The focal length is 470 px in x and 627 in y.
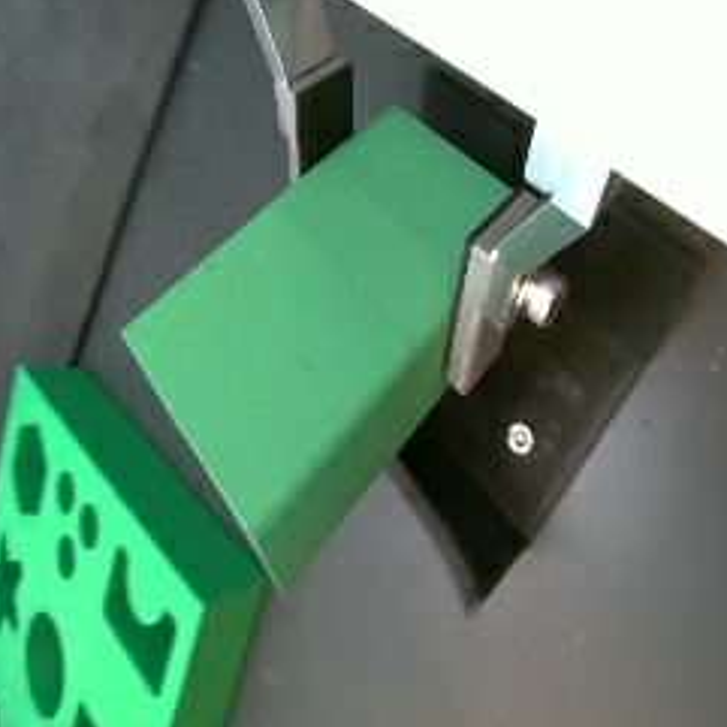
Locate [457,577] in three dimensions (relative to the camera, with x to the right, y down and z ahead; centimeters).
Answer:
(3.0, 5.2, 15.2)

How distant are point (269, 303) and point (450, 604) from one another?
15.1cm

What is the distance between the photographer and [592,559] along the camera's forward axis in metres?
0.19

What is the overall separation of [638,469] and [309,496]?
142 mm

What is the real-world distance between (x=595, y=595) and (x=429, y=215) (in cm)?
13.7

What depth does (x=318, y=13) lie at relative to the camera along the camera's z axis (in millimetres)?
142

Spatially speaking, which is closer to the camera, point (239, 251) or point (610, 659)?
point (239, 251)

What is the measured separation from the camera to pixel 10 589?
14.32 inches

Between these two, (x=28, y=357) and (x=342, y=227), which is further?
(x=28, y=357)

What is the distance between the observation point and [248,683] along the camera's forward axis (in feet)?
0.94

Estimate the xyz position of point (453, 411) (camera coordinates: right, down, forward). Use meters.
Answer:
(0.042, 0.017, 0.218)

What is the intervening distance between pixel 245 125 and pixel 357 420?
238 mm

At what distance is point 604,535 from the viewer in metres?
0.19

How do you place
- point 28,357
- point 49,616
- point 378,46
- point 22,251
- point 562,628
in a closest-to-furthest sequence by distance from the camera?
point 562,628 < point 378,46 < point 49,616 < point 22,251 < point 28,357

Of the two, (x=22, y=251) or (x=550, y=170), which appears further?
(x=22, y=251)

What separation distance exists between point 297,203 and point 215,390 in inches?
2.12

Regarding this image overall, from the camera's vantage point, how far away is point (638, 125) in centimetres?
6.3

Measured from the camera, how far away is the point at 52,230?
0.35 m

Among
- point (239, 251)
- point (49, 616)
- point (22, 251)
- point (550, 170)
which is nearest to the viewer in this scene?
point (550, 170)

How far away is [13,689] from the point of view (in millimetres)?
334

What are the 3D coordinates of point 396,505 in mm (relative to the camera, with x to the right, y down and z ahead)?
(17, 54, 239)

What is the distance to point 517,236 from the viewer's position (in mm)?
112

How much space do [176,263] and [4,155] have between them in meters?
0.14
